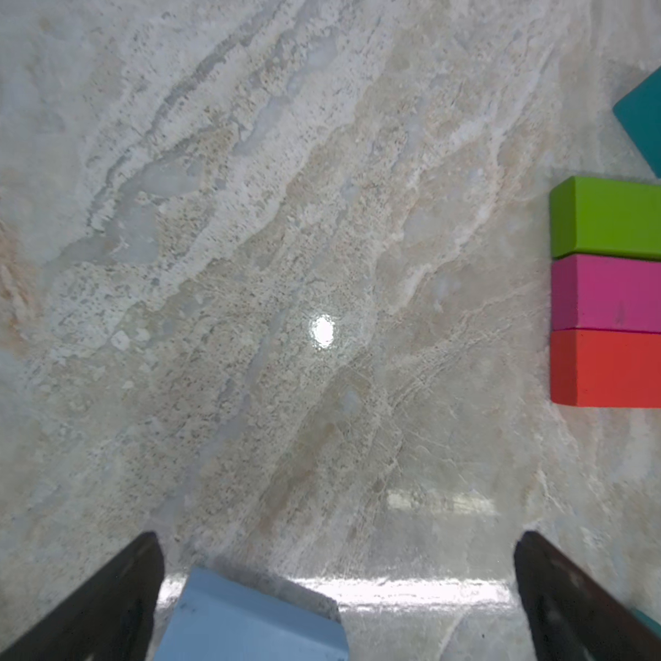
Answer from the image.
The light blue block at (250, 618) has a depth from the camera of 121 millimetres.
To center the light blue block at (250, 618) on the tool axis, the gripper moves 30 millimetres to the left and 44 millimetres down.
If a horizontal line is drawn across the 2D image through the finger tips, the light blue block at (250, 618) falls below it.
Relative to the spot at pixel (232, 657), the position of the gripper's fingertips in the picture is higher.
